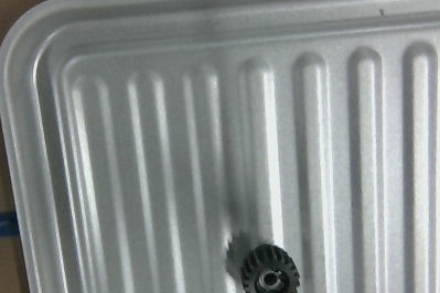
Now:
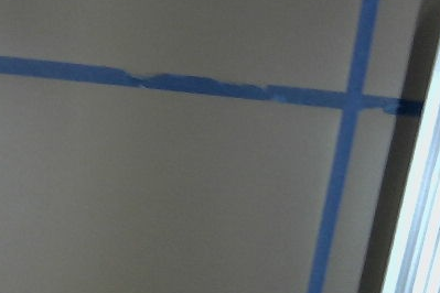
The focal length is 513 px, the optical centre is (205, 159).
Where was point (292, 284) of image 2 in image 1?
out of view
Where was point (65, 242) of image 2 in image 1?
out of view
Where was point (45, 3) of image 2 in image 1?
out of view
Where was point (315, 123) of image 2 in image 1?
out of view
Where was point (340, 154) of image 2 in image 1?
out of view
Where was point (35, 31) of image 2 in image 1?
out of view
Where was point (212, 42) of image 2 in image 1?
out of view
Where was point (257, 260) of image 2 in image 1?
out of view
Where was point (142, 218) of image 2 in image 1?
out of view
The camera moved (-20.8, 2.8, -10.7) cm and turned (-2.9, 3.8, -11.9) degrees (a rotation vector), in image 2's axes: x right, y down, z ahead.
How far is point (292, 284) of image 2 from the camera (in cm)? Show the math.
Match in image 1: out of view, so can't triangulate
Estimated depth ≈ 33.2 cm
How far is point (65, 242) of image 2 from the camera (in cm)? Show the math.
Match in image 1: out of view, so can't triangulate
Estimated depth ≈ 31.8 cm
